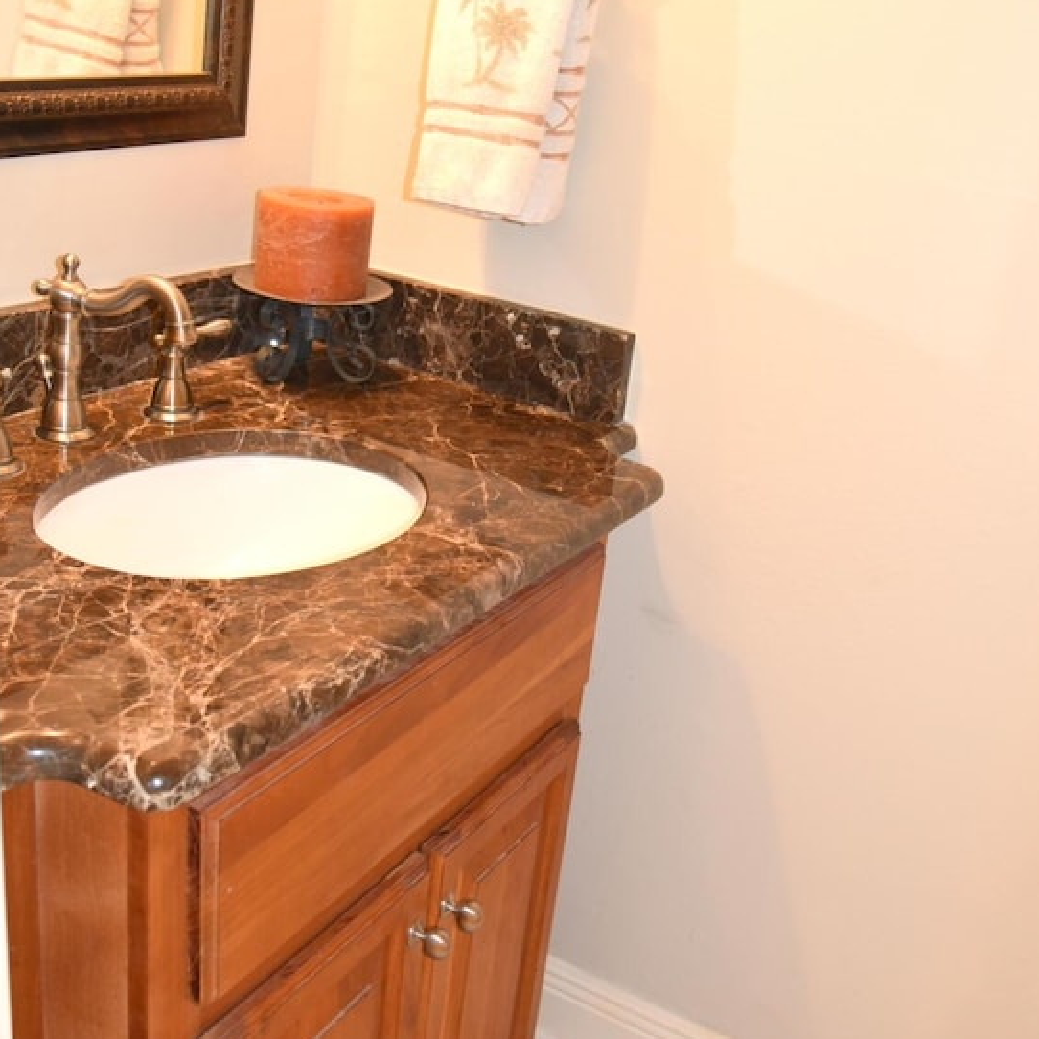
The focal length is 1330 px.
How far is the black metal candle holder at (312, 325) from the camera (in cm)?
158.2
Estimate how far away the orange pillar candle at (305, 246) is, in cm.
148.0
